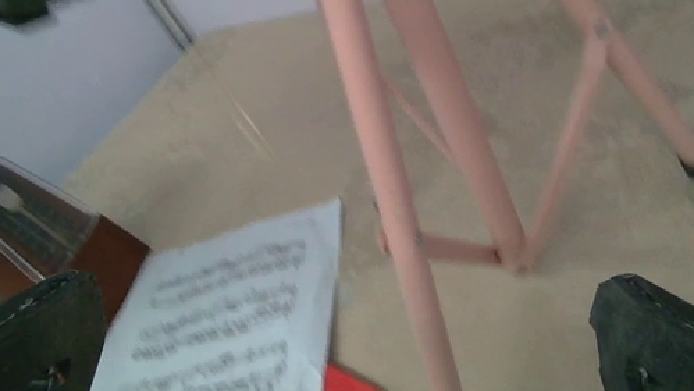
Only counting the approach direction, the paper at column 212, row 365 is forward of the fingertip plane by 19 cm.
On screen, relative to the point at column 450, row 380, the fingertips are higher.
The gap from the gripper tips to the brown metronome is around 44 cm.
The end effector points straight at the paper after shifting 10 cm left and 26 cm down.
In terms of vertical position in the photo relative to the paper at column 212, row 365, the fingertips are further up.
